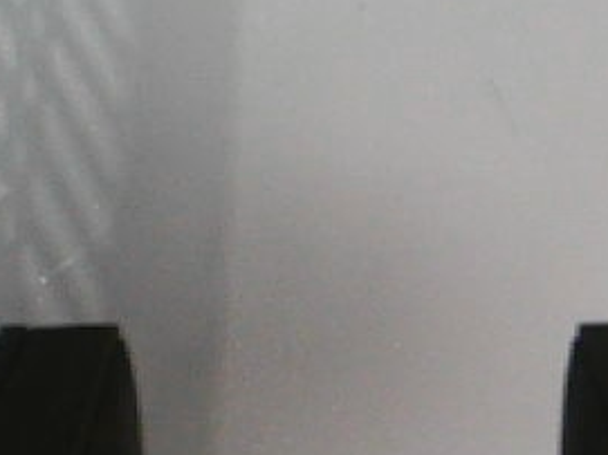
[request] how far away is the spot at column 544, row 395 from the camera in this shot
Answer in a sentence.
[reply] Its depth is about 29.2 cm.
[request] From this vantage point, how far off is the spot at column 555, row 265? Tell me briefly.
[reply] Somewhere near 29.9 cm.
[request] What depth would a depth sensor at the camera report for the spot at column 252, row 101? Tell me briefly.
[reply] 30.9 cm, roughly.
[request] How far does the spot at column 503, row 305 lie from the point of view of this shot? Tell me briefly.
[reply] Roughly 29.7 cm.
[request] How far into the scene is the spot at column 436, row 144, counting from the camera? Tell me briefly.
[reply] 30.6 cm or so.
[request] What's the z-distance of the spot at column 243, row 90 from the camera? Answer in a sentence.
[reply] I'd say 31.0 cm.
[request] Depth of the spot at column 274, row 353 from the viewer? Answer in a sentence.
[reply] It's 29.5 cm away.
